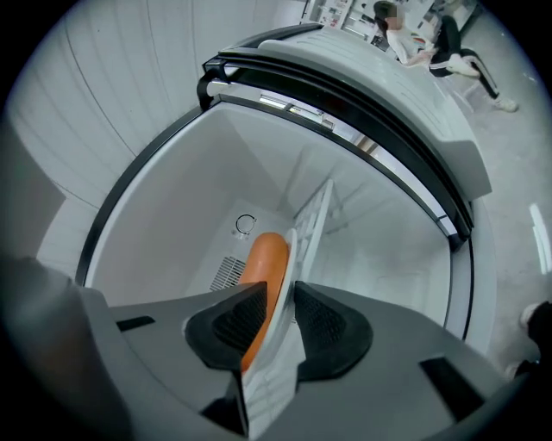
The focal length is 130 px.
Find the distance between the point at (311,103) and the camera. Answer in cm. Approximately 9.6 cm.
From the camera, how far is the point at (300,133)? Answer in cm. 11.7 cm from the camera.
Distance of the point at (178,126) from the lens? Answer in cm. Its depth is about 9.3 cm.
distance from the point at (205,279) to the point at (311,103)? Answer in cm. Just about 31.8 cm.
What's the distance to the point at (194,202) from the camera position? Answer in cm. Roughly 15.0 cm.
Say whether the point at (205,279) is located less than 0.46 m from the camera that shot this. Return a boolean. True
